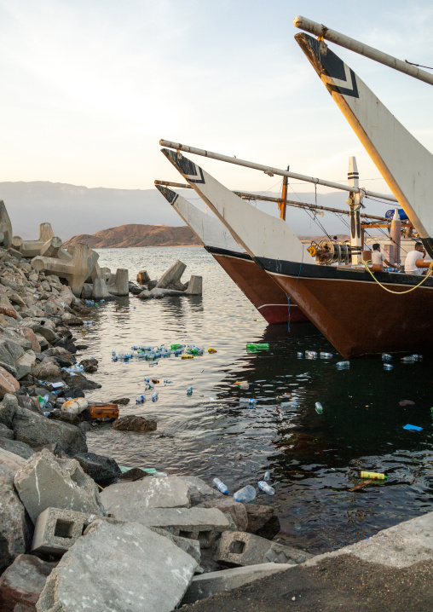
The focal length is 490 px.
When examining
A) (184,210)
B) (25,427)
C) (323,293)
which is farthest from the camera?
(184,210)

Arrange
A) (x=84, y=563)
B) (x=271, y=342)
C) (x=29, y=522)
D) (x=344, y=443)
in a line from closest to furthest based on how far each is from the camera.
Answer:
1. (x=84, y=563)
2. (x=29, y=522)
3. (x=344, y=443)
4. (x=271, y=342)

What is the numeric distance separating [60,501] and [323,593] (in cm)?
180

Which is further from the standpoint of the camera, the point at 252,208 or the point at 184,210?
the point at 184,210

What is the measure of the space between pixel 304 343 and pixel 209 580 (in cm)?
1139

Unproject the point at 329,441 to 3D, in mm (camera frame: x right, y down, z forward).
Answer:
(1547, 1862, 6719)

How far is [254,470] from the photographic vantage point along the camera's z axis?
19.1 feet

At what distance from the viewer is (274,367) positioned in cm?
1110

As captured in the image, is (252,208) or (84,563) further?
(252,208)

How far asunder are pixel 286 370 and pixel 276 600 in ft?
27.1

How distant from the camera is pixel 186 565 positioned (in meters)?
2.95

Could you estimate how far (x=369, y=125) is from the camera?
797 centimetres

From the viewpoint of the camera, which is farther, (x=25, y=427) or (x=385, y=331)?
(x=385, y=331)

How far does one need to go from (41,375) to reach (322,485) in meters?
5.45

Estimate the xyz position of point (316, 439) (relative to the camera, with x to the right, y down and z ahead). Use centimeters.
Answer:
(139, 185, 681)

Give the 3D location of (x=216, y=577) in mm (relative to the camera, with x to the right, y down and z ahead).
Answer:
(-3, 1658, 2996)

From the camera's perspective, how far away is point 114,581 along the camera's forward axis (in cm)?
263

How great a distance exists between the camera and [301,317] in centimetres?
1752

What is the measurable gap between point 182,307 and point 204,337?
25.4ft

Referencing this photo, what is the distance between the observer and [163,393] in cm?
891

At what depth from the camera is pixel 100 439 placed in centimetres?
665

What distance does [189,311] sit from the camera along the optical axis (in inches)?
811

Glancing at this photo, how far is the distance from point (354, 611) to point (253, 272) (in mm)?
14823
